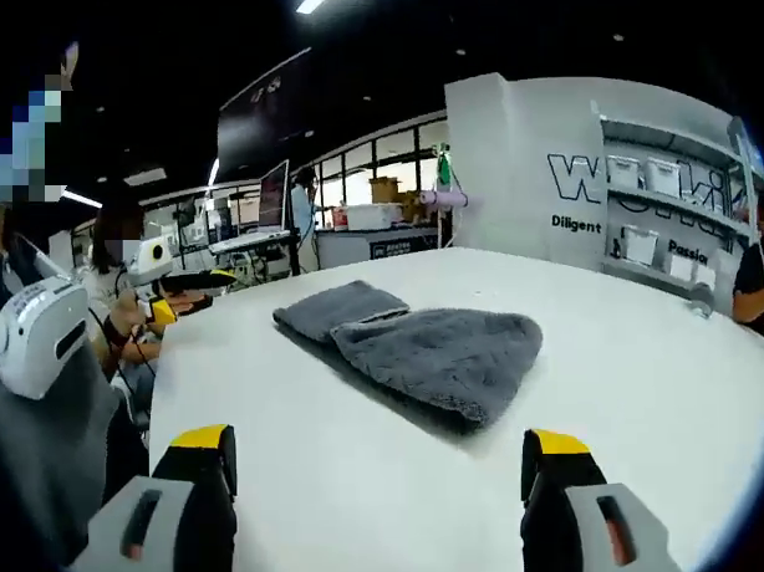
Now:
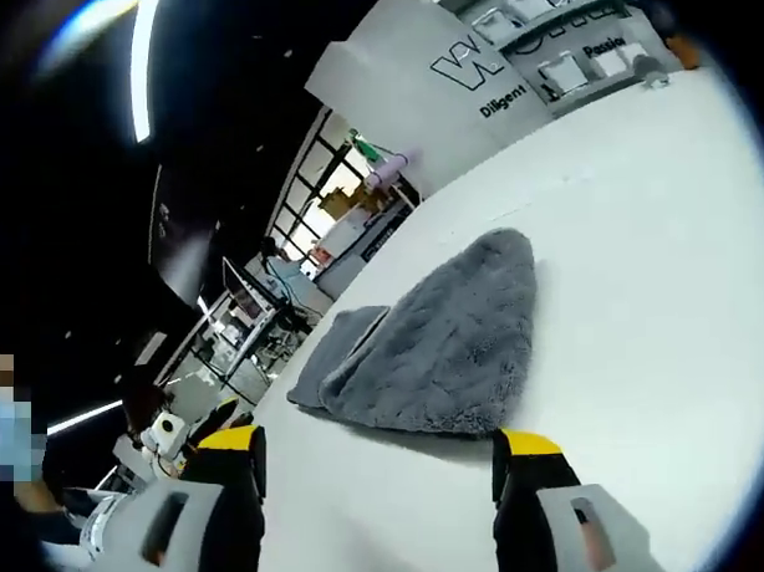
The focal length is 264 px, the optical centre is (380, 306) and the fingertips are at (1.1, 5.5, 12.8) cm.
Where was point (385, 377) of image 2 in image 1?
[404, 354]
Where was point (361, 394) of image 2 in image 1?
[379, 354]
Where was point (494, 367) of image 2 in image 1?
[494, 392]
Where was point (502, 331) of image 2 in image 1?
[507, 377]
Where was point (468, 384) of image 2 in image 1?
[476, 393]
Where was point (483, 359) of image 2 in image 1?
[490, 384]
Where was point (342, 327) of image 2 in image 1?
[361, 294]
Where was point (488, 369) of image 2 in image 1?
[490, 391]
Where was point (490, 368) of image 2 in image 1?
[492, 391]
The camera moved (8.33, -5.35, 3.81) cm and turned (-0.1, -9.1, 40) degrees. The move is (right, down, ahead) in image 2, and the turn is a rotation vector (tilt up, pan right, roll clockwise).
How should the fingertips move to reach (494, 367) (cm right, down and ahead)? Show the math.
Same point in image 1: (494, 392)
Lens distortion: too large to triangulate
Depth ≈ 13.5 cm
Right of the camera ≈ 6.4 cm
Down from the camera ≈ 3.4 cm
From the fingertips = (right, down, depth) - fingertips = (6.4, 3.4, 13.5) - (1.1, 5.5, 12.8) = (5.3, -2.1, 0.7) cm
Would the fingertips close on that exact spot? no
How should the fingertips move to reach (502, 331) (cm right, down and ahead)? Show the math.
Same point in image 1: (507, 377)
Lens distortion: too large to triangulate
Depth ≈ 14.7 cm
Right of the camera ≈ 7.4 cm
Down from the camera ≈ 1.5 cm
From the fingertips = (right, down, depth) - fingertips = (7.4, 1.5, 14.7) - (1.1, 5.5, 12.8) = (6.3, -4.0, 1.9) cm
Would the fingertips close on that exact spot? no
